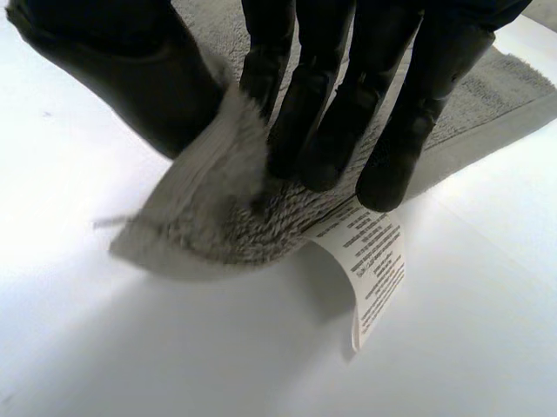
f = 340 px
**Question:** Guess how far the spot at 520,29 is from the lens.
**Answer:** Looks like 46.9 cm.

